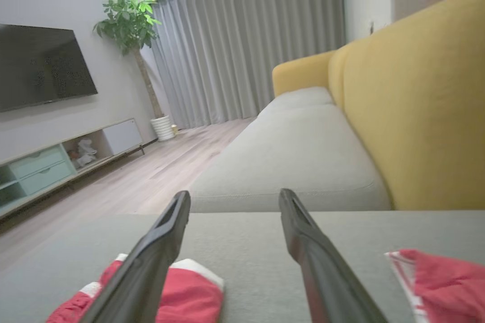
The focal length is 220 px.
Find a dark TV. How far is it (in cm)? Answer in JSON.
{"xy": [16, 63], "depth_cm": 187.6}
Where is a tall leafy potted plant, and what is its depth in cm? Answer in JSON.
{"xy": [128, 24], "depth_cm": 281.2}
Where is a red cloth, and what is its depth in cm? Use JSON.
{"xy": [467, 290], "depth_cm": 16.2}
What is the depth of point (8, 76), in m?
1.816
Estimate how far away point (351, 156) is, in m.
0.617
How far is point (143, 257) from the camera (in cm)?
7.3
